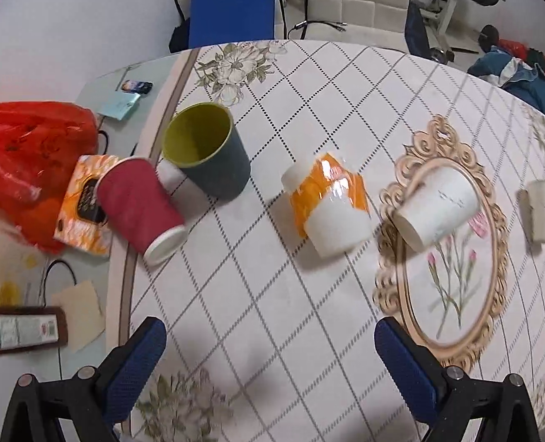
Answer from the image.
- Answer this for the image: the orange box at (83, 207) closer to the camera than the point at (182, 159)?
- no
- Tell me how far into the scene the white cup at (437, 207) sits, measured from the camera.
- 22.0 cm
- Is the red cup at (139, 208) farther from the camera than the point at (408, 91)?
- no
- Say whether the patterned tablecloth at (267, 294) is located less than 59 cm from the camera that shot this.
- yes
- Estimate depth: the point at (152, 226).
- 25.1 cm
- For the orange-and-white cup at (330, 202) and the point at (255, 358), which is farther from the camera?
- the point at (255, 358)
